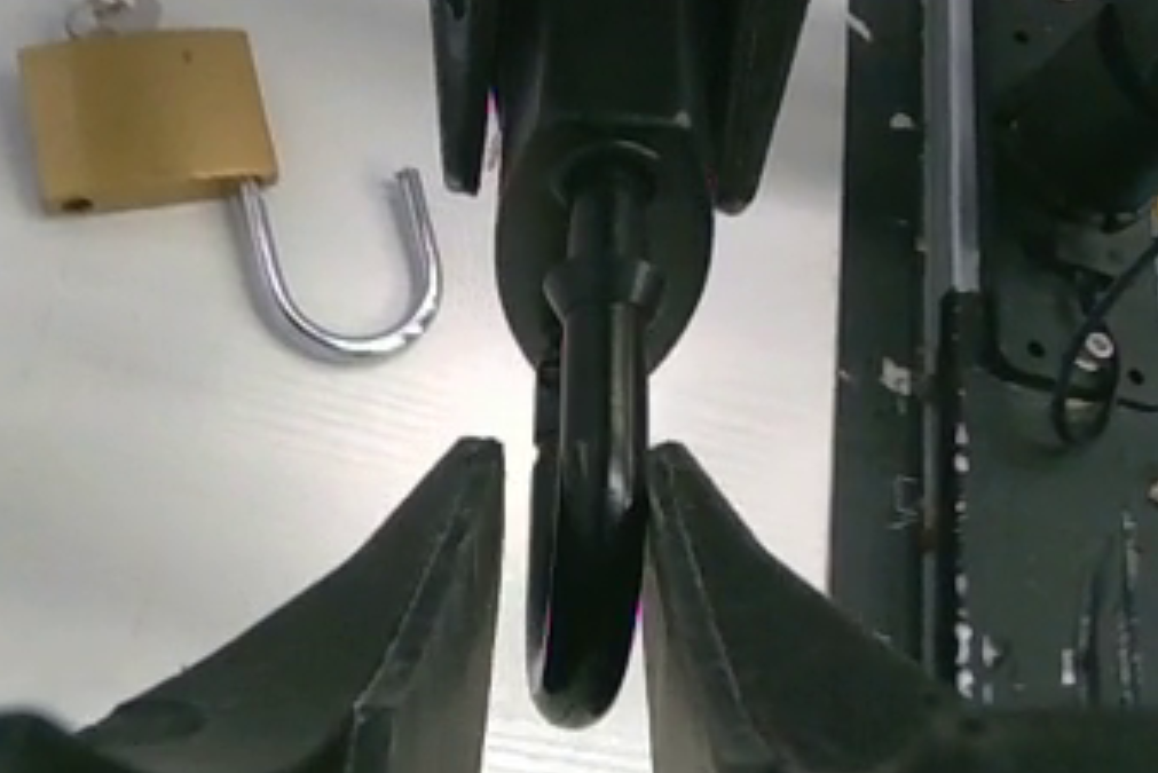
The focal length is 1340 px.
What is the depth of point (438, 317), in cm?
40.7
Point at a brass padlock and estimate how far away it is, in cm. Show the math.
Location: (149, 115)
Opposite edges: (30, 116), (256, 76)
Size in the image = √((256 - 30)² + (116 - 76)²) = 230 px
Real size ≈ 6.5 cm
Depth = focal length × real size / size in the image = 1340 × 6.5 / 230 = 37.9 cm
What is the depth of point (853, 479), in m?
0.440
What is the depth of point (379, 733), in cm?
7.1
